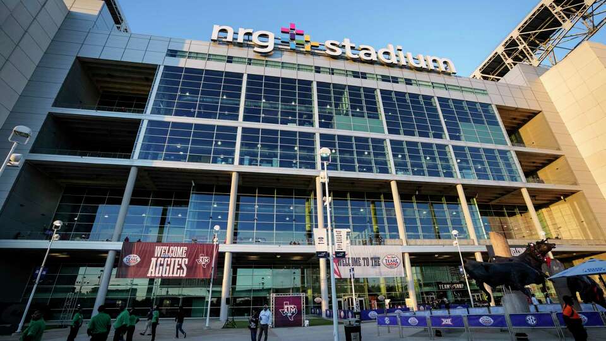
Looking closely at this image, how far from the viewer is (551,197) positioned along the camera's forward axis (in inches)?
1682

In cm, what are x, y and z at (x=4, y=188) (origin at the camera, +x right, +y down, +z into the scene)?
(-2857, 172, 2633)

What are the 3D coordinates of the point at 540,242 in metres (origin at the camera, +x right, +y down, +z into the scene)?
(15.47, 4.72, 17.94)

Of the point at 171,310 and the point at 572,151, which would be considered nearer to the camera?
the point at 171,310

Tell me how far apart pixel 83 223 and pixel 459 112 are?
54442 millimetres

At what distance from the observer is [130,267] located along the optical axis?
85.6ft

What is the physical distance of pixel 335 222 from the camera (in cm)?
3534

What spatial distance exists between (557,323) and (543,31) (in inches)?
2627

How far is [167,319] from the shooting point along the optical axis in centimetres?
2950

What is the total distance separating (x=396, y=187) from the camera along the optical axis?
34.7 m

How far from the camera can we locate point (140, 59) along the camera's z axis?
35719 mm

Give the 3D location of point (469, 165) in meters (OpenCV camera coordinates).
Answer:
(23.11, -0.66, 38.19)

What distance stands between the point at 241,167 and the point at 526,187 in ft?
127

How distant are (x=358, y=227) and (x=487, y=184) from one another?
59.5 feet

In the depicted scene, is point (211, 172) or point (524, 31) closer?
point (211, 172)

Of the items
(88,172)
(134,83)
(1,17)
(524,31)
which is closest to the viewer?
(1,17)

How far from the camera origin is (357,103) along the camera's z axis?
3994cm

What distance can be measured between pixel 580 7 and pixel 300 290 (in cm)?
6850

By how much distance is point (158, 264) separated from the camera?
2666 centimetres

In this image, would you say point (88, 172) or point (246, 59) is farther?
point (246, 59)

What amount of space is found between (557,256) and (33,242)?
62702 mm

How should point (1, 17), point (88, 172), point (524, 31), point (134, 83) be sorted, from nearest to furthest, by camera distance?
point (1, 17), point (88, 172), point (134, 83), point (524, 31)

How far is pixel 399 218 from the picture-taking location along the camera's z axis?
33.5m
